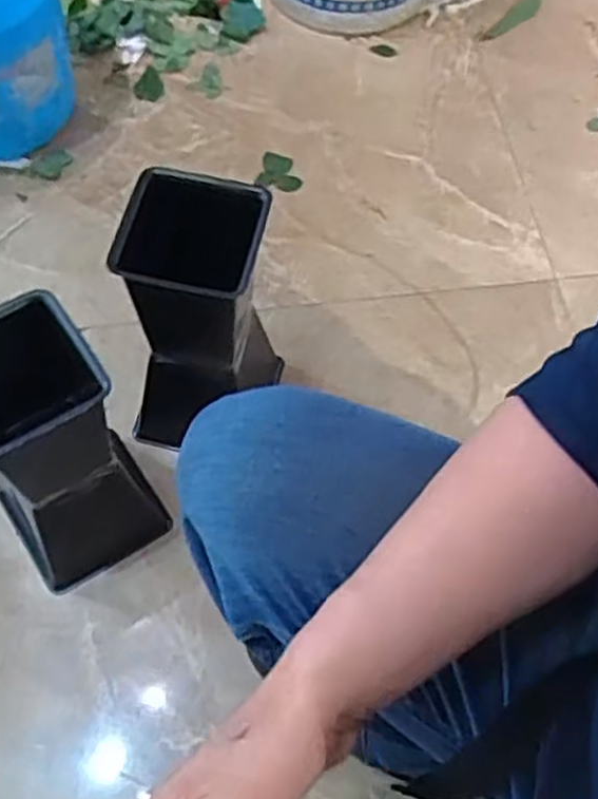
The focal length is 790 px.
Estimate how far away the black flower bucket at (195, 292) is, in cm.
80.3
